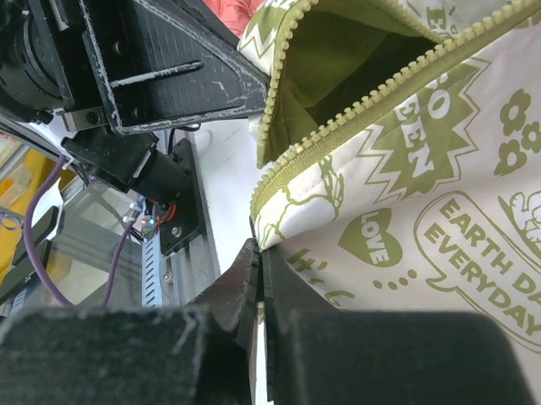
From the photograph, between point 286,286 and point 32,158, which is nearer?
point 286,286

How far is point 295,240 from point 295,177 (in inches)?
1.02

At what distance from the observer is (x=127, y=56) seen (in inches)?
6.65

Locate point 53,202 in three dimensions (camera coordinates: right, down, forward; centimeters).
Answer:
(-48.2, -0.1, 77.1)

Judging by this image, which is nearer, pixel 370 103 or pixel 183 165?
pixel 370 103

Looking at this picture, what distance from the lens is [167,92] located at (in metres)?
0.166

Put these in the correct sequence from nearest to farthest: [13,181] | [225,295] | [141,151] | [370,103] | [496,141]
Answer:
[225,295] < [370,103] < [496,141] < [141,151] < [13,181]

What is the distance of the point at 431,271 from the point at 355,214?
5.0 centimetres

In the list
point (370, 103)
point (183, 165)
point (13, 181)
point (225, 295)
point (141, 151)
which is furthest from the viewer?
point (13, 181)

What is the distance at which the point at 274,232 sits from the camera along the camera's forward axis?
0.414ft

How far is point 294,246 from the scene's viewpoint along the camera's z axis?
13.9 centimetres

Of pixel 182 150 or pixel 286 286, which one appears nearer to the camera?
pixel 286 286

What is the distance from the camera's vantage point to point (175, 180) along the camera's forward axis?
467 mm

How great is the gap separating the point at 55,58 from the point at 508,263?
23.3cm

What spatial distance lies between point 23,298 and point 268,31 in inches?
28.88

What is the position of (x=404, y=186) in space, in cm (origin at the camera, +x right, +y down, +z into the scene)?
(5.4, -0.6, 14.3)

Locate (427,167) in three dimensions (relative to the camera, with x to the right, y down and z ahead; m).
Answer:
(0.063, -0.014, 0.143)

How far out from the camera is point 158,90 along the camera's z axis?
169 millimetres

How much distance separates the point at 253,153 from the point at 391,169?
0.313 m

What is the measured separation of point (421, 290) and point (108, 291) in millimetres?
413

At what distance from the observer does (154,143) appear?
1.433 feet

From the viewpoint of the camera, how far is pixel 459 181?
153 mm

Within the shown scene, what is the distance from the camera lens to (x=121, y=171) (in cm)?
40.2
